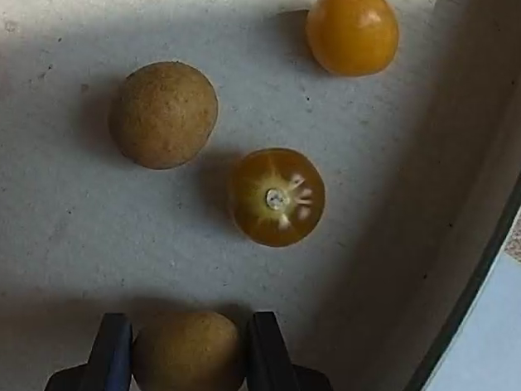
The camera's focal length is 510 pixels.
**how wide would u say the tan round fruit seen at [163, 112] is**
That'd be about 2.4 cm.

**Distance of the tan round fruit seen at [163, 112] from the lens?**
It's about 11.5 cm away.

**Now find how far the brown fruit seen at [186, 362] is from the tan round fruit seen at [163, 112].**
Estimated: 5.6 cm.

